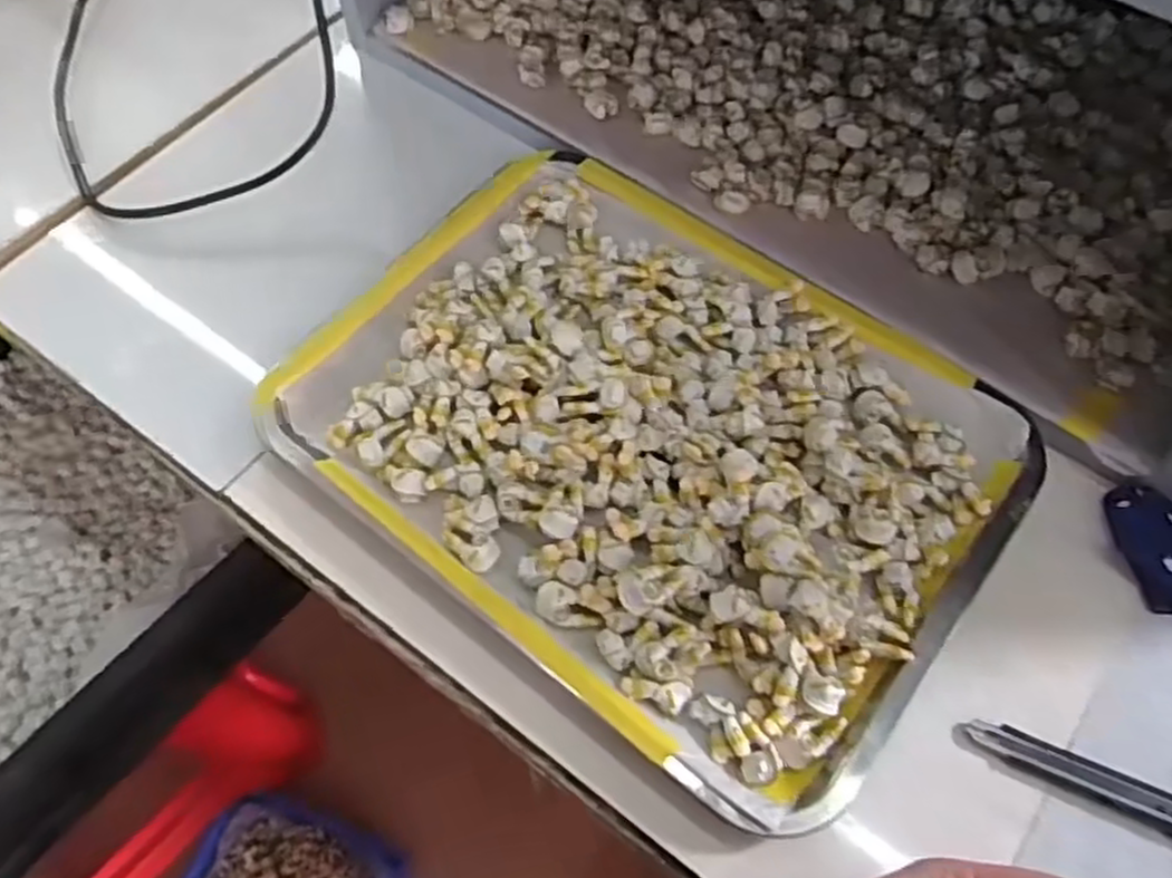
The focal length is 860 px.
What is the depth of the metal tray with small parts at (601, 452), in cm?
44.9
